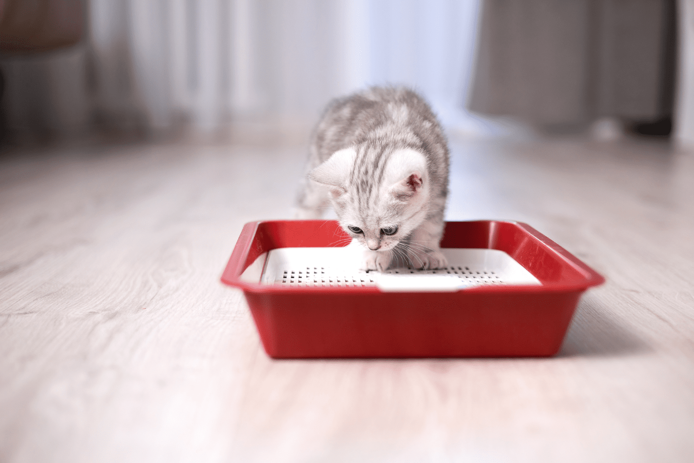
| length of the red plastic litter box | 32.3 centimeters |
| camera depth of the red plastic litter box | 66.6 centimeters |
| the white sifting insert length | 31.6 centimeters |
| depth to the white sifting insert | 80.2 centimeters |
